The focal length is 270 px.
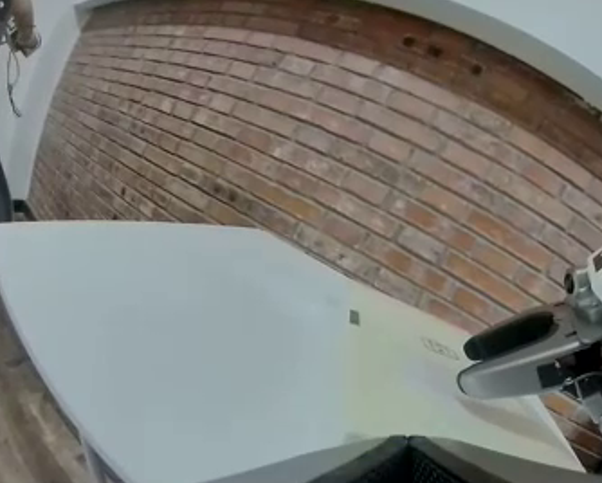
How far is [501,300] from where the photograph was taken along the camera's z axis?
1.645ft

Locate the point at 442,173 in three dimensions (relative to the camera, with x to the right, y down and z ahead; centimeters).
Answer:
(31.6, -17.3, 58.4)

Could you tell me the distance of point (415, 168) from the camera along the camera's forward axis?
2.015ft

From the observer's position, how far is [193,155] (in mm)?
930

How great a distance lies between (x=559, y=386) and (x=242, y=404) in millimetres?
238

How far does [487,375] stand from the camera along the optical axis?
0.473 feet

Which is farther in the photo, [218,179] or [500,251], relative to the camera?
[218,179]

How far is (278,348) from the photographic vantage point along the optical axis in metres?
0.29

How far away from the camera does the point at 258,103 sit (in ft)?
2.71

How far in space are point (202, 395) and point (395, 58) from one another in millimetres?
809

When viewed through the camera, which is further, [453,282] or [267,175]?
[267,175]

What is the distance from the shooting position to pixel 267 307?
0.37 m

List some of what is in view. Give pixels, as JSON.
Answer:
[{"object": "folder", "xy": [415, 359]}]

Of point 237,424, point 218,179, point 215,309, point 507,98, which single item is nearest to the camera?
point 237,424

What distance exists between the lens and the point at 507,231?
50.7 cm

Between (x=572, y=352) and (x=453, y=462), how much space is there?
0.13 metres

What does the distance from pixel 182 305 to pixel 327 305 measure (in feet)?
0.76

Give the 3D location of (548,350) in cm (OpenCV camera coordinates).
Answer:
(15.9, 6.7, 11.8)
